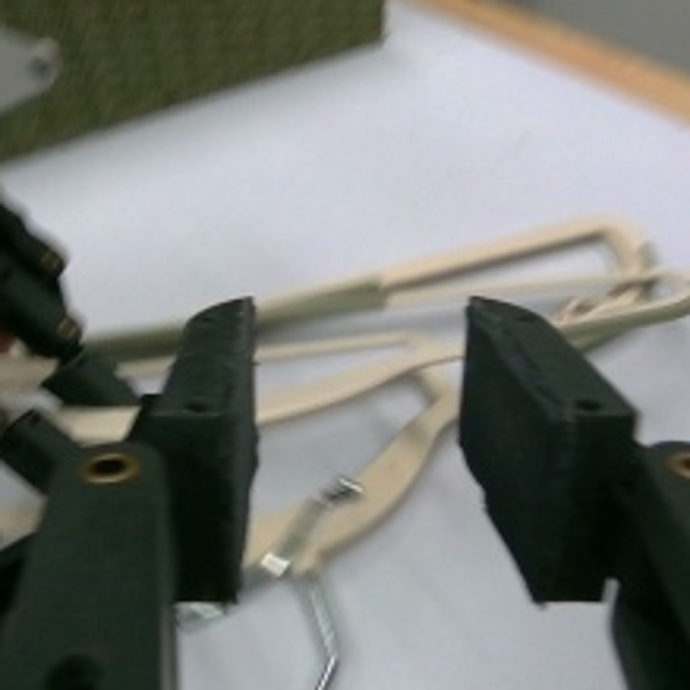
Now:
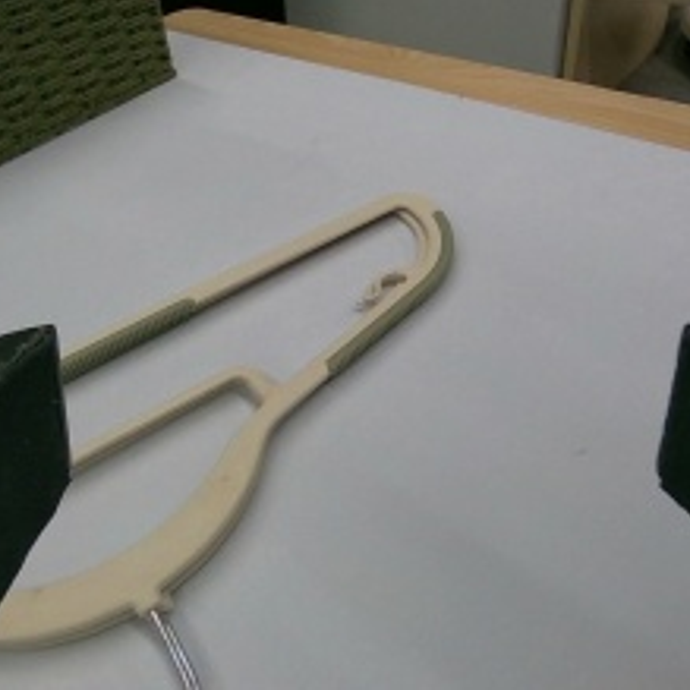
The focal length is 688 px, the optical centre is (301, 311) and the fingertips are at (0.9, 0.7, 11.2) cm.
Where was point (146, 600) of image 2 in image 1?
[304, 562]
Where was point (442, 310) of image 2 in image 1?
[632, 351]
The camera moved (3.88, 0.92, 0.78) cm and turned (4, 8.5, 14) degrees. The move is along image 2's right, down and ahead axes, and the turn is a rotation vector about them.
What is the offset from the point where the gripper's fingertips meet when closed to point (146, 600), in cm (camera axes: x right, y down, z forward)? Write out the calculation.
Same point in image 1: (304, 562)
Lens distortion: small
Without the rotation = (304, 562) rotated by (-4, -8.5, -14) degrees = (270, 623)
Parallax in x = 270 - 146 = 124 px
Pixels from centre = 270 - 301 = -31 px
Depth = (focal length * move right - pixels from centre * move ahead) / parallax = (688 * 3.88 - (-31) * 0.78) / 124 = (2669.44 - (-24.18)) / 124 = 2693.62 / 124 = 21.7 cm
Right of the camera = (x - centre x) * depth / focal length = (146 - 301) * 21.7 / 688 = -4.9 cm
Down from the camera = (y - centre y) * depth / focal length = (600 - 311) * 21.7 / 688 = 9.1 cm
From the fingertips = (right, down, depth) - fingertips = (-4.9, 9.1, 21.7) - (0.9, 0.7, 11.2) = (-5.8, 8.4, 10.5) cm
Between the fingers? no
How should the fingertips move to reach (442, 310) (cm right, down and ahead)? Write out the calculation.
Same point in image 1: (632, 351)
Lens distortion: small
Without the rotation = (632, 351) rotated by (-4, -8.5, -14) degrees = (521, 330)
Parallax in x = 521 - 442 = 79 px
Pixels from centre = 521 - 301 = 220 px
Depth = (focal length * move right - pixels from centre * move ahead) / parallax = (688 * 3.88 - 220 * 0.78) / 79 = (2669.44 - 171.6) / 79 = 2497.84 / 79 = 31.6 cm
Right of the camera = (x - centre x) * depth / focal length = (442 - 301) * 31.6 / 688 = 6.5 cm
Down from the camera = (y - centre y) * depth / focal length = (310 - 311) * 31.6 / 688 = 0.0 cm
From the fingertips = (right, down, depth) - fingertips = (6.5, 0.0, 31.6) - (0.9, 0.7, 11.2) = (5.6, -0.7, 20.4) cm
Between the fingers? no
